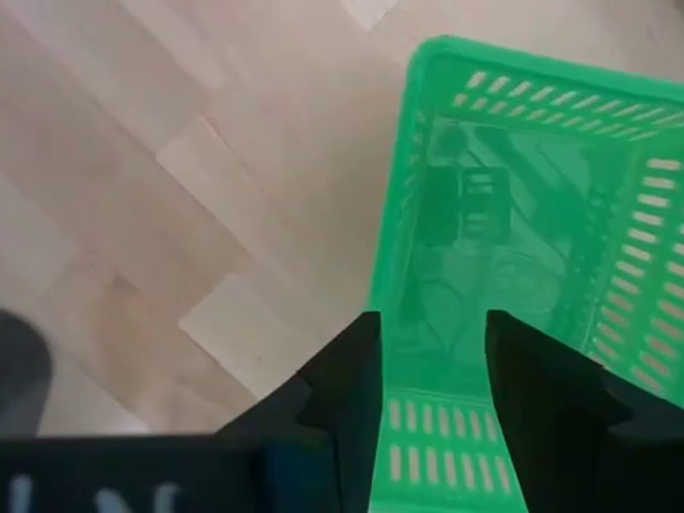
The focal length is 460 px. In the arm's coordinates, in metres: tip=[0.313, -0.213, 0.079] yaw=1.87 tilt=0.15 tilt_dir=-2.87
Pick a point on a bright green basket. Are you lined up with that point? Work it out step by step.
Bright green basket: pixel (586, 180)
Spot straight below the gripper: (420, 261)
Gap right in the picture ≈ 0.067 m
Gap up in the picture ≈ 0.034 m
Picture right, in the arm's axes = (cos(yaw), sin(yaw)) = (cos(1.87), sin(1.87)) = (-0.295, 0.956)
Picture up, in the arm's axes = (-sin(yaw), cos(yaw)) = (-0.956, -0.295)
Move = gap right × picture right + gap up × picture up = 0.067 × (-0.295, 0.956) + 0.034 × (-0.956, -0.295) = (-0.052, 0.054) m
Target = tip + move = (0.313, -0.213) + (-0.052, 0.054) = (0.261, -0.159) m
Distance to move = √((-0.052)² + 0.054²) = 0.075 m
Lined up (within 0.02 m)? 0.075 ≥ 0.02, so no
